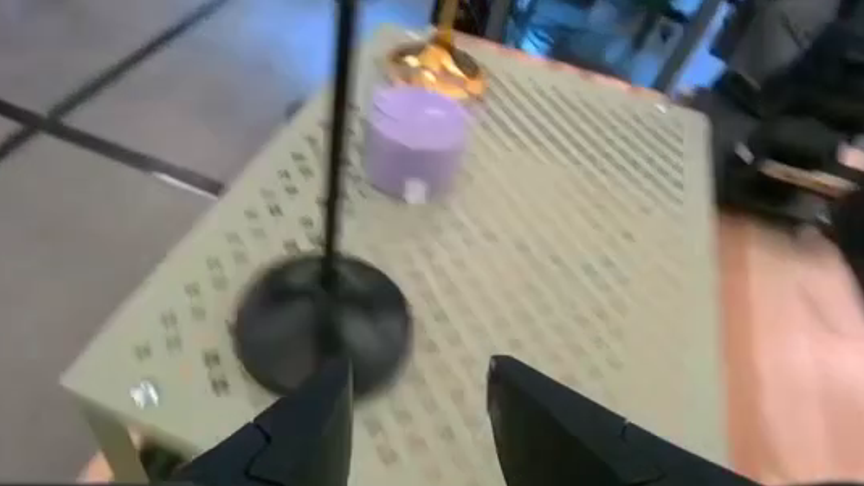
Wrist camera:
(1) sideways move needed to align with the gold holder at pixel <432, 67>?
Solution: Right: 2.3 centimetres
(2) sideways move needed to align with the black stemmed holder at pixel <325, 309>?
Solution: Left: 2.9 centimetres
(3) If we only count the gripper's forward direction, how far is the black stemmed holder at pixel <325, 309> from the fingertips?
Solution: 8.1 centimetres
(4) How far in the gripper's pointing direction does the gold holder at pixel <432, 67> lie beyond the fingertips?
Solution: 25.0 centimetres
